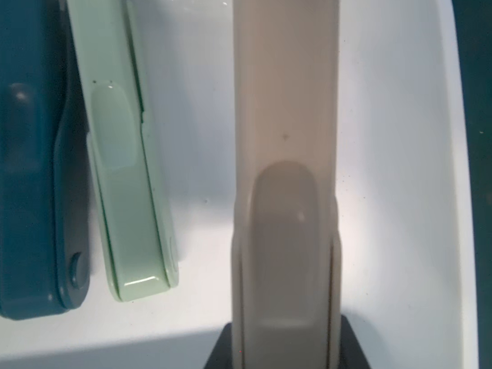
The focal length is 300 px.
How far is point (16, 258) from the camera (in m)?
0.117
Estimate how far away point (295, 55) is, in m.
0.060
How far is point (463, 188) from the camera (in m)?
0.123
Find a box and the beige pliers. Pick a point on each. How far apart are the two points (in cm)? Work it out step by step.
Box: pixel (25, 144), depth ≈ 11.9 cm
Beige pliers: pixel (285, 74), depth ≈ 6.0 cm
Offset across the image ≈ 10.3 cm
Depth offset = 11.9 − 6.0 = 5.9 cm
Total distance = √(offset across the image² + depth offset²) = √(10.3² + 5.9²) = 11.9 cm
